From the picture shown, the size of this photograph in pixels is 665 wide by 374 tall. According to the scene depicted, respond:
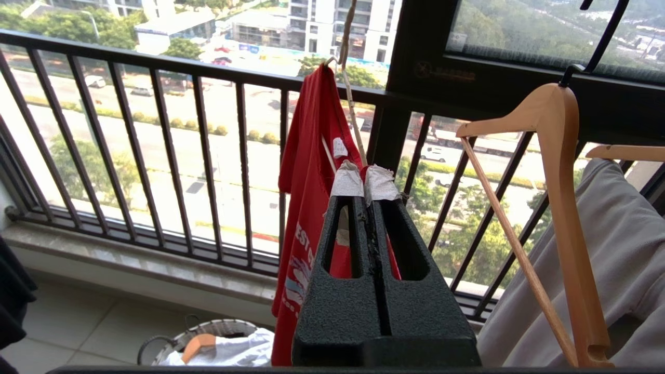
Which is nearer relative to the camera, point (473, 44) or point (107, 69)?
point (473, 44)

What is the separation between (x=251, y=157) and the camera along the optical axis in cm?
109.7

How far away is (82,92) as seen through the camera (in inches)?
41.70

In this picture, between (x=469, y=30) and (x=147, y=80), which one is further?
(x=147, y=80)

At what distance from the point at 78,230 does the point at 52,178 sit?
9.61 inches

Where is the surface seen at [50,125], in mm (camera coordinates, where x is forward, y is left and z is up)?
(1210, 1038, 237)

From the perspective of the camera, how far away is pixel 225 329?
1.157 m

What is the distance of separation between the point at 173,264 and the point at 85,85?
2.427ft

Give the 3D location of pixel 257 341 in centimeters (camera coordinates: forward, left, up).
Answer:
(108.8, 25.4, -48.7)

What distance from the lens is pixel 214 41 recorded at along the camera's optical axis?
918mm

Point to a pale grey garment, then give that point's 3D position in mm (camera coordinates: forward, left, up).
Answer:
(613, 249), at (438, -360, -76)

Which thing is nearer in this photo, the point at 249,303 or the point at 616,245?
the point at 616,245

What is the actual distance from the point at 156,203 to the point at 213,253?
0.989ft

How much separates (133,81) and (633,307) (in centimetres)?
123.4

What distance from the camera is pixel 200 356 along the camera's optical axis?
1077mm

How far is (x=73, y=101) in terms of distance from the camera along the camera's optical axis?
1103 mm

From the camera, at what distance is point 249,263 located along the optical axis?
135.9cm

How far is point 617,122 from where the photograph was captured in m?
0.781
